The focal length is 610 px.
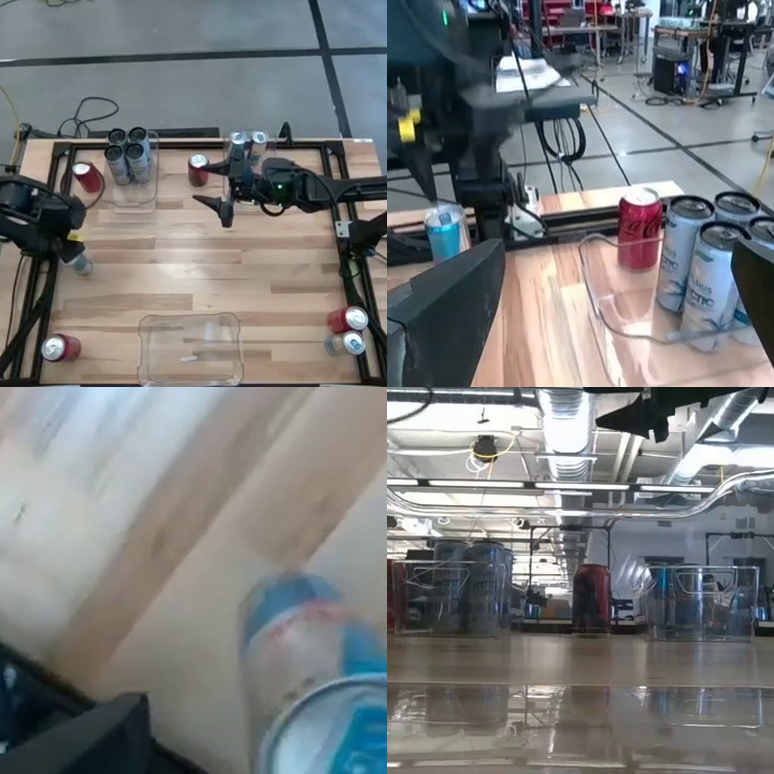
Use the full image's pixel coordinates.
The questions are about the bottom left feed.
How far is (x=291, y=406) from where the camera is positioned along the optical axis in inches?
10.08

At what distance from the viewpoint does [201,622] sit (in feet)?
0.915

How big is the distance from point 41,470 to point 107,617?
0.068m

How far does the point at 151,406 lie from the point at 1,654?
4.73 inches

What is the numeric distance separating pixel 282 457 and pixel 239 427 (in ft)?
0.072

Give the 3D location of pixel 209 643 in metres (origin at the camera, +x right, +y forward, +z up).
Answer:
(0.008, 0.281, -0.029)

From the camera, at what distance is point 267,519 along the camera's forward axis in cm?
26.7

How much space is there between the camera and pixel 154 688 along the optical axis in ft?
0.940

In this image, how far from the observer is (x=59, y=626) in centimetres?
28.1

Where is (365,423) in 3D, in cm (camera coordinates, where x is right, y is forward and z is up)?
(7.4, 25.6, 6.7)

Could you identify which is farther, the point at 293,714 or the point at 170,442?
the point at 170,442

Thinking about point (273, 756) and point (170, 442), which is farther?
point (170, 442)

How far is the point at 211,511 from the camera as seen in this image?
26.7 centimetres

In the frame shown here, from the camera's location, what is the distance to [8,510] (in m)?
0.270

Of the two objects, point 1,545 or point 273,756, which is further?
point 1,545

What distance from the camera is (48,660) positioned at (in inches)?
11.23

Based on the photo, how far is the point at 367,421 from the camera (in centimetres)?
25.6

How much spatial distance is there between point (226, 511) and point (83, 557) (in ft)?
0.212

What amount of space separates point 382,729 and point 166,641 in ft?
0.490

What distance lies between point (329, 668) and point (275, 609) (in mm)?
77

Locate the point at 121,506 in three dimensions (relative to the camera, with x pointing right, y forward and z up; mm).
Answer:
(-29, 268, 31)
